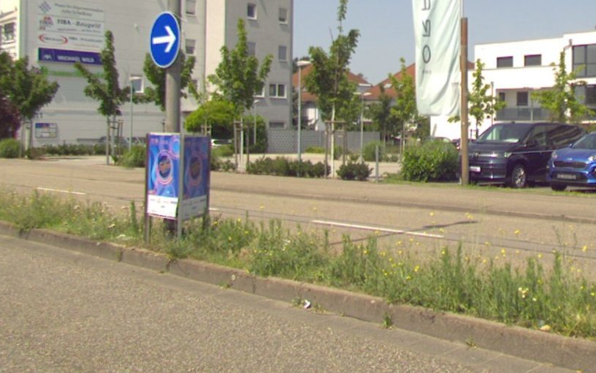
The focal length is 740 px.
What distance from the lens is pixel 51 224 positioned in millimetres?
10375

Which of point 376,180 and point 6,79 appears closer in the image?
point 376,180

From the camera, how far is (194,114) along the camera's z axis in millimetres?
55736

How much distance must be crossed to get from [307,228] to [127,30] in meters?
53.2

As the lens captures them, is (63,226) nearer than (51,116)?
Yes

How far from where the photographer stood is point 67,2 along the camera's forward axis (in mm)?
59089

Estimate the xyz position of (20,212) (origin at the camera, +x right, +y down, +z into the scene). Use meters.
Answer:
(-3.58, 0.29, 10.58)

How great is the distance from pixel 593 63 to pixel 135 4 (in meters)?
37.2

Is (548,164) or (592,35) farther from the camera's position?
(592,35)

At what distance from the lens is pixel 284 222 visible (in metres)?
13.1

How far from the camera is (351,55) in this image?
2391cm

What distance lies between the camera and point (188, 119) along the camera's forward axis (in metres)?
55.8

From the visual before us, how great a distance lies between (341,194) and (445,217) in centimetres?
499

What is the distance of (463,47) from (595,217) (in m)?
7.85

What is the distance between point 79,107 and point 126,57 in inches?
219

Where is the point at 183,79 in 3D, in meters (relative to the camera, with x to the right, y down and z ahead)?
(-4.47, -4.23, 30.51)

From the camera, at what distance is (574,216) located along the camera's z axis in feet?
43.7

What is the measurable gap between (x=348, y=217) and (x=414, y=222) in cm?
163

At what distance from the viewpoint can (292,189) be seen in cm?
2117

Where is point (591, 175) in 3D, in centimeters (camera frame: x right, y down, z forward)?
(723, -20, 1728)

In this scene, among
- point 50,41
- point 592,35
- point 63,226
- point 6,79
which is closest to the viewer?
point 63,226

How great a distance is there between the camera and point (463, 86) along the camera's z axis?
19625 mm

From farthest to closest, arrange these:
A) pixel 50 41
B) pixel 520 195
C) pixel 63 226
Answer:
pixel 50 41 → pixel 520 195 → pixel 63 226
